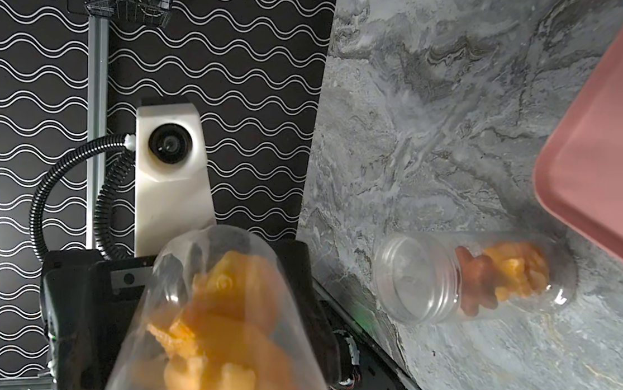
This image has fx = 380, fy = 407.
Find the depth of the point at [170, 123]. [centimeters] Return JSON.
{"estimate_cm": 19.2}
What is the distance between the camera and the point at [500, 338]? [centimeters] Return JSON.
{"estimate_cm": 37.8}
Is the point at [402, 80] nearer the camera than the point at [296, 206], or is it the reverse? Return JSON.
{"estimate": "point at [402, 80]"}
quick q: the point at [112, 106] farther from cam than the point at [589, 122]? Return JSON.
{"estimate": true}
